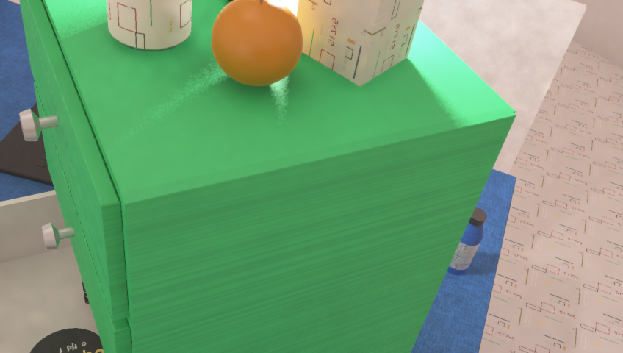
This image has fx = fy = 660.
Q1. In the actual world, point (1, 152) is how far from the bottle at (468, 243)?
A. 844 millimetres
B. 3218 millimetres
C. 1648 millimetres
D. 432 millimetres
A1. A

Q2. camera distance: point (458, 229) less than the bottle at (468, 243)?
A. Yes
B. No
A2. A

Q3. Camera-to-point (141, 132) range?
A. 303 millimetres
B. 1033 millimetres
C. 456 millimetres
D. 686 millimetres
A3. C

